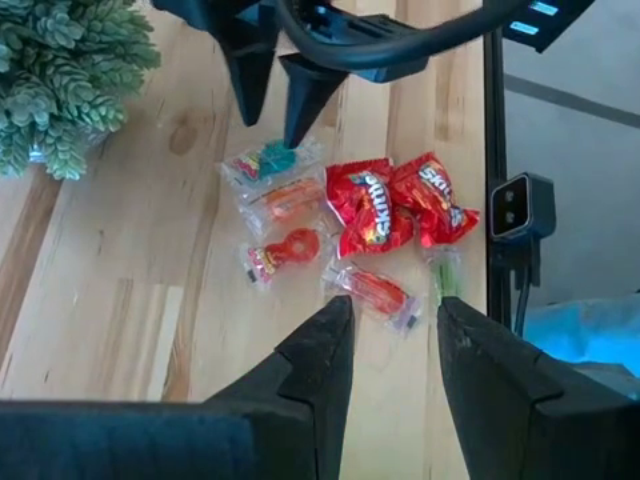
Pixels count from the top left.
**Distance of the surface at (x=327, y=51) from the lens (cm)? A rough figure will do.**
21 centimetres

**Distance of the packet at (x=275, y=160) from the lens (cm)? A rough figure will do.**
33 centimetres

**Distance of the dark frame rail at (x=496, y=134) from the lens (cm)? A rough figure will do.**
39 centimetres

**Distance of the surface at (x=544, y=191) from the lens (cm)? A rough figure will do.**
32 centimetres

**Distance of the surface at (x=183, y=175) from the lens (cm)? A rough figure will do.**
32 centimetres

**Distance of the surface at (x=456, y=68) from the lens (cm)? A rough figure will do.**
40 centimetres

